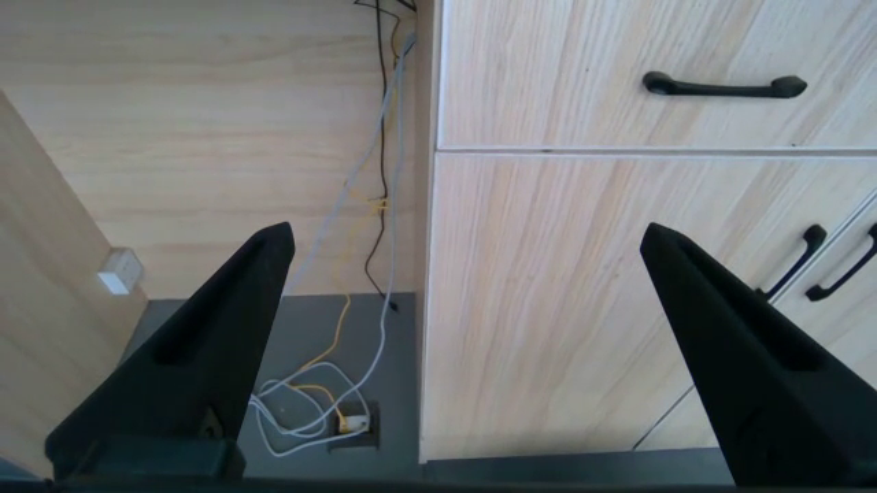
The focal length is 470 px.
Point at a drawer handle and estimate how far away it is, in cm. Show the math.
Pixel: (724, 86)
Edge pixels: (643, 82), (804, 87)
Span in the image = √((804 − 643)² + (87 − 82)²) = 161 px
Actual span ≈ 11.1 cm
Depth = focal length × actual span / span in the image = 470 × 11.1 / 161 = 32.4 cm
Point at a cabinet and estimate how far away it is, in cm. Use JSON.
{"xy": [548, 301], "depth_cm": 52.4}
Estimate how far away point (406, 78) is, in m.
0.839
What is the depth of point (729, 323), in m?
0.093
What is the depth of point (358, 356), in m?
1.181
